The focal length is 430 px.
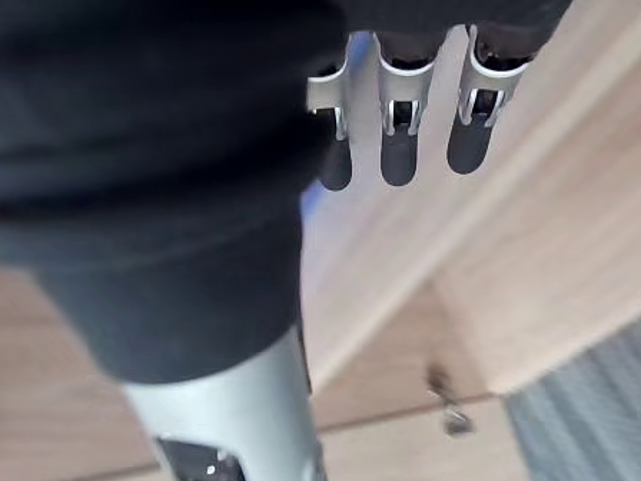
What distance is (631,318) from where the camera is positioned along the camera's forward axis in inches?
20.70

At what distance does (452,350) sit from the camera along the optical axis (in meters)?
0.71

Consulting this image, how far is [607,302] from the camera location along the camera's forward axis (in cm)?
54.6

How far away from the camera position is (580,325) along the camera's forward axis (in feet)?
1.88

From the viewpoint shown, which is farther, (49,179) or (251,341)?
(251,341)

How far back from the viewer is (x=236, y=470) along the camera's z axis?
0.261 feet

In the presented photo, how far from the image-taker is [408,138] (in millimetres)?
167

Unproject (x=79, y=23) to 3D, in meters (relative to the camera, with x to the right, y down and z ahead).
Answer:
(-0.023, -0.021, 0.045)

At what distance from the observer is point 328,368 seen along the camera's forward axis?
369 mm

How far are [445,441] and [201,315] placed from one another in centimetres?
63.7

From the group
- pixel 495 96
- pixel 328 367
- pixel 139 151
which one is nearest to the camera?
pixel 139 151

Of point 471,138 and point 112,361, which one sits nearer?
point 112,361

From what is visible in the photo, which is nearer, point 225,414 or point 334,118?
point 225,414

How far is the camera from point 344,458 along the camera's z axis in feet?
1.68

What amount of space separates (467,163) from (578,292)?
520 millimetres

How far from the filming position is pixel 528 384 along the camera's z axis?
68.8 centimetres

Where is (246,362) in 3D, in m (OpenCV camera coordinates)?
(-0.012, 0.021, 0.072)

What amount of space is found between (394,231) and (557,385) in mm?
530

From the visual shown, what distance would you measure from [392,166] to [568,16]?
11.7 cm

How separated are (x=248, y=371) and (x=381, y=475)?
1.754 ft

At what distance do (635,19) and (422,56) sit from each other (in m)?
0.12

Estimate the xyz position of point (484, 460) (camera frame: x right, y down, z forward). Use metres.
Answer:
(0.247, 0.332, 0.617)

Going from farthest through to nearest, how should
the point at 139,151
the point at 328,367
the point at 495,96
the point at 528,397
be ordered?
the point at 528,397 > the point at 328,367 > the point at 495,96 > the point at 139,151
